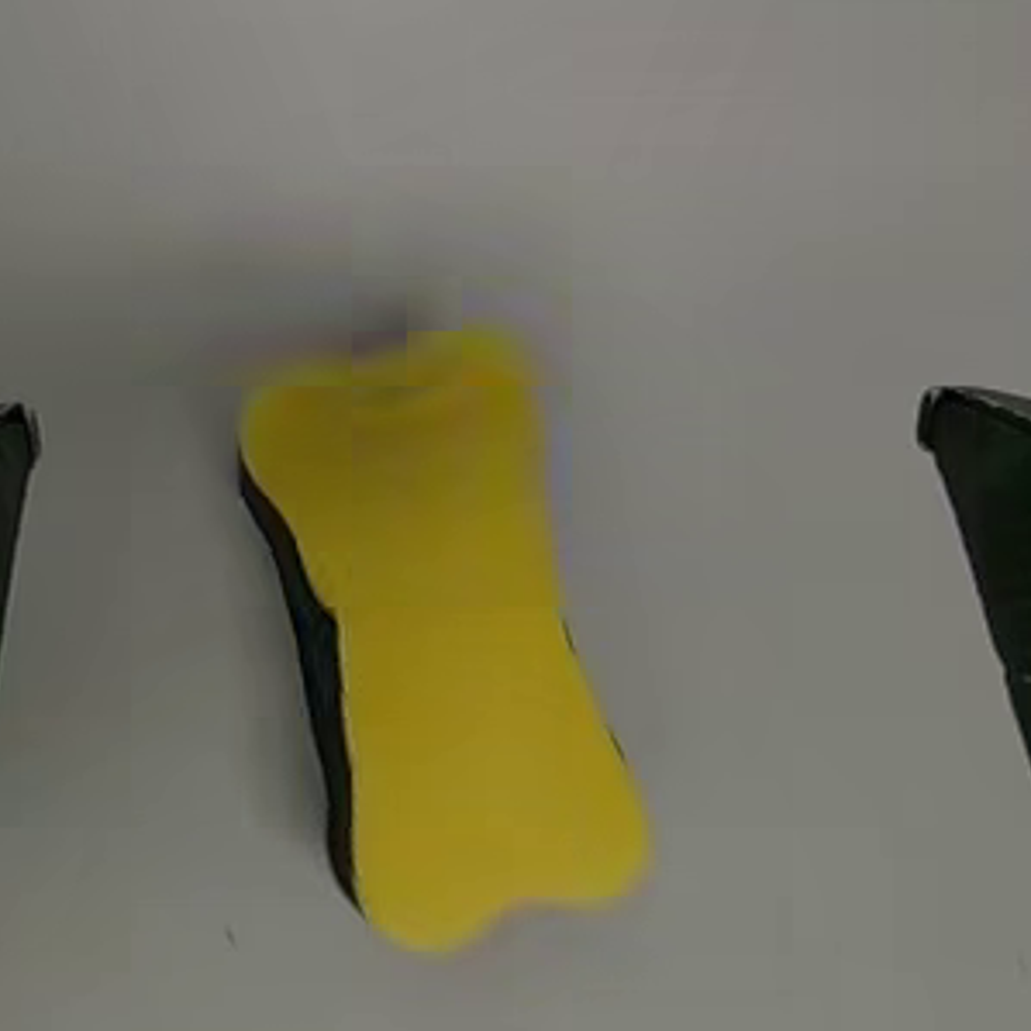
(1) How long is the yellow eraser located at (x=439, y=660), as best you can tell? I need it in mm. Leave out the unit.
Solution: 67
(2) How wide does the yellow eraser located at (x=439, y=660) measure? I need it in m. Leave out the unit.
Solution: 0.032
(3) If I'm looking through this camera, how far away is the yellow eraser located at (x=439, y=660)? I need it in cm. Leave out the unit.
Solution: 16.0
